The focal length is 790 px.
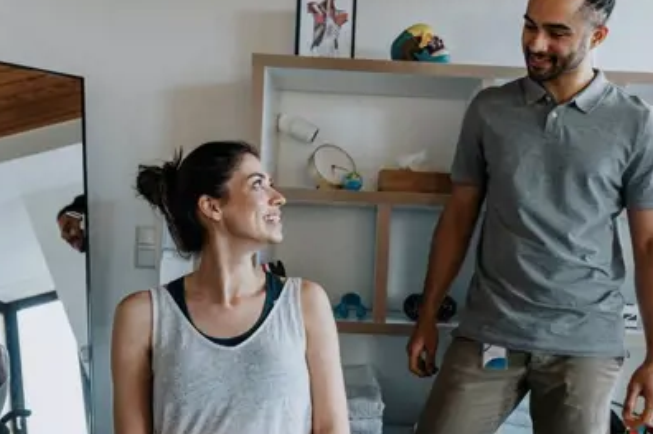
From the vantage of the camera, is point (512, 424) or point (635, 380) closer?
point (635, 380)

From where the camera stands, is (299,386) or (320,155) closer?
(299,386)

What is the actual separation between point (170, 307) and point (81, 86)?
1.11 meters

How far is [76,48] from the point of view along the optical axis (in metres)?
2.52

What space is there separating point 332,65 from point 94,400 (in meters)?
1.26

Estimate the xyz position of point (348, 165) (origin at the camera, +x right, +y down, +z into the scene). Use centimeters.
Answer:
(7, -16, 246)

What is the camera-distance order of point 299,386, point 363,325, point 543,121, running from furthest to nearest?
point 363,325, point 543,121, point 299,386

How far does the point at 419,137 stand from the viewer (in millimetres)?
2476

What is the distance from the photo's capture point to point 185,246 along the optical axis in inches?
64.2

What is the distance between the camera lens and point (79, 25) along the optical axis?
252 centimetres

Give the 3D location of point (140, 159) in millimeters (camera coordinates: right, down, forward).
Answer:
(-575, -179, 2509)

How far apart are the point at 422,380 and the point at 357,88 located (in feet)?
3.04

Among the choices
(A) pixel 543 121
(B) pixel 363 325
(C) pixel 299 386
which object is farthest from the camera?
(B) pixel 363 325

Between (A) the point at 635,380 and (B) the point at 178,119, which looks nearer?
(A) the point at 635,380

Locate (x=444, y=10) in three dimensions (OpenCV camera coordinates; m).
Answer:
(0.37, -0.64, 2.45)

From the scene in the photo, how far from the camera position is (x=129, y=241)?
2506 millimetres

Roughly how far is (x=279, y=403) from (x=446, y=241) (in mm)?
662

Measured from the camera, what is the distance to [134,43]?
2.51 meters

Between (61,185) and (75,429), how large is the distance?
2.29 feet

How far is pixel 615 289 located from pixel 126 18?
1677 mm

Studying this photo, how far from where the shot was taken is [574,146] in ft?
5.64

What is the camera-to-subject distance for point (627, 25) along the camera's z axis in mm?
2414

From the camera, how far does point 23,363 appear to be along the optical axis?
2210 mm
